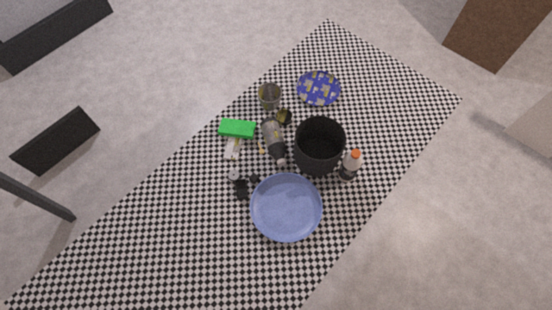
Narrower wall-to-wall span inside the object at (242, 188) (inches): 1.4 inches
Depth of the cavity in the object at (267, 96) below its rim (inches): 2.8 inches
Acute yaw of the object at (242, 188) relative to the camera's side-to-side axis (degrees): 81°
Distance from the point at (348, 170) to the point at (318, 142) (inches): 7.6 inches
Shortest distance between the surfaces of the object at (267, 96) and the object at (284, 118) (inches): 0.7 inches
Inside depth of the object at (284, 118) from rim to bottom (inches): 0.9 inches
